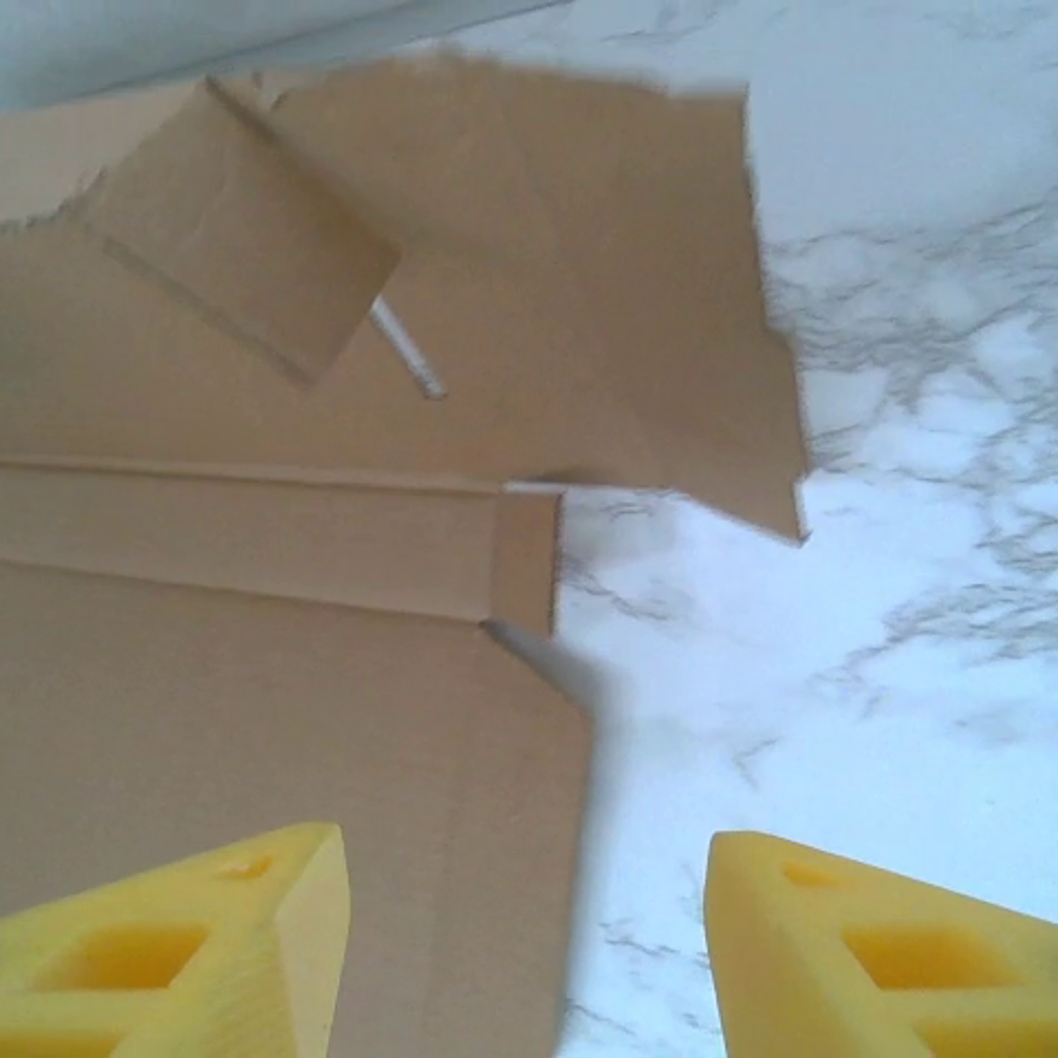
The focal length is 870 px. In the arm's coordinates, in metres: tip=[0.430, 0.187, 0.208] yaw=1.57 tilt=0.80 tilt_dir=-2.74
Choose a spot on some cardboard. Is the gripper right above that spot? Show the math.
Cardboard: pixel (89, 715)
Going straight down, the gripper lands at: (766, 821)
Error right in the picture ≈ -0.279 m
Error up in the picture ≈ 0.039 m
Picture right, in the arm's axes = (cos(yaw), sin(yaw)) = (cos(1.57), sin(1.57)) = (0.001, 1.000)
Picture up, in the arm's axes = (-sin(yaw), cos(yaw)) = (-1.000, 0.001)
Move = error right × picture right + error up × picture up = -0.279 × (0.001, 1.000) + 0.039 × (-1.000, 0.001) = (-0.039, -0.279) m
Target = tip + move = (0.430, 0.187) + (-0.039, -0.279) = (0.391, -0.092) m
Distance to move = √((-0.039)² + (-0.279)²) = 0.282 m
Lined up (within 0.02 m)? 0.282 ≥ 0.02, so no
